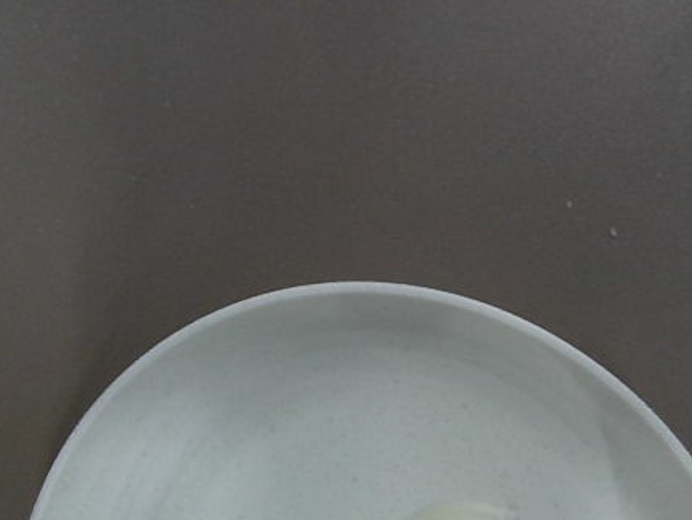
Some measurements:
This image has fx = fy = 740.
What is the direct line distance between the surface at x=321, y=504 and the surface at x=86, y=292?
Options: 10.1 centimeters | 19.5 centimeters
10.1 centimeters
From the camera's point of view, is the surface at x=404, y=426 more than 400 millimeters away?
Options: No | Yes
No
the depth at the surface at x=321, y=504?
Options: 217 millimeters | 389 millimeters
217 millimeters
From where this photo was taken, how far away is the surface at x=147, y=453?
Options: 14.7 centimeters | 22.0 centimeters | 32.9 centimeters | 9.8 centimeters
22.0 centimeters
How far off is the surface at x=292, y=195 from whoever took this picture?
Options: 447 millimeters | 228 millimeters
228 millimeters
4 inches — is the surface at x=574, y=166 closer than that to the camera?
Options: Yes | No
No
